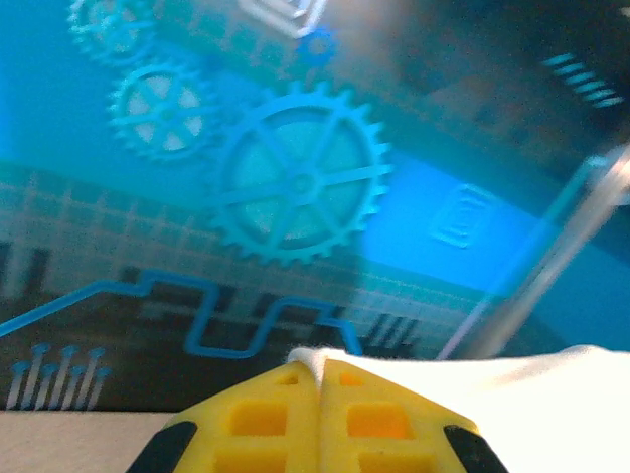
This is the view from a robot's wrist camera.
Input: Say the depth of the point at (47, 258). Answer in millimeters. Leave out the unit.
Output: 505
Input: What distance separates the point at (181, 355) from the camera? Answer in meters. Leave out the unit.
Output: 0.661
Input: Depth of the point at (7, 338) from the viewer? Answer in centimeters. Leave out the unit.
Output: 54.1
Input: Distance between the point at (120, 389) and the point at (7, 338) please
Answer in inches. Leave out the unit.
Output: 7.5
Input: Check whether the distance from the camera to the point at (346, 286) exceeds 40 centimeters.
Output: Yes.
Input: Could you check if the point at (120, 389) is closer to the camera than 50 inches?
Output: Yes.
